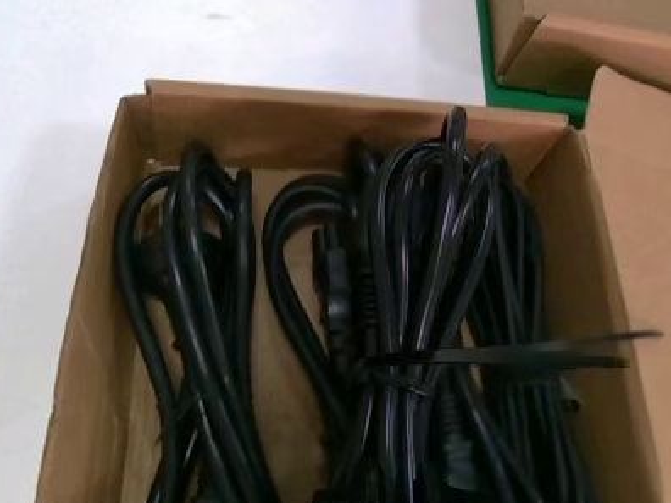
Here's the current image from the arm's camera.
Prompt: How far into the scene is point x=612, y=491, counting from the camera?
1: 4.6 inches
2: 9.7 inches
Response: 2

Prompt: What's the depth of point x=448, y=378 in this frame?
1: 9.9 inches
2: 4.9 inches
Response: 1

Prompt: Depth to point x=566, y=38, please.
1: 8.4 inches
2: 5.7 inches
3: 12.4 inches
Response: 3

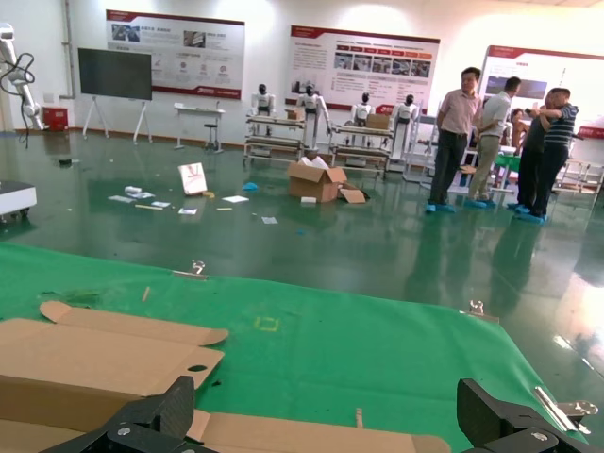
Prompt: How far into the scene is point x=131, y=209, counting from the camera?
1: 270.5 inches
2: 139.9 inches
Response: 2

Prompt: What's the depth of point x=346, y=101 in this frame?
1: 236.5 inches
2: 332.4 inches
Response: 1

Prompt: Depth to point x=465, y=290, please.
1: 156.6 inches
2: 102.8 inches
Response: 2

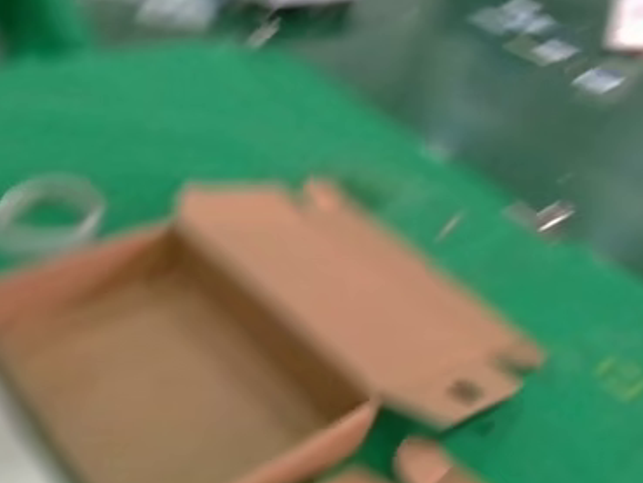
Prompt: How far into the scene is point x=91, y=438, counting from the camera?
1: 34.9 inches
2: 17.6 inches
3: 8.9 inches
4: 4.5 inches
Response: 2

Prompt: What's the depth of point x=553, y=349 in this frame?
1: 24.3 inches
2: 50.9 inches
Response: 1

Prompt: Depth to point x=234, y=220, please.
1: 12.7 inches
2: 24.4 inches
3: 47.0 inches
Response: 2

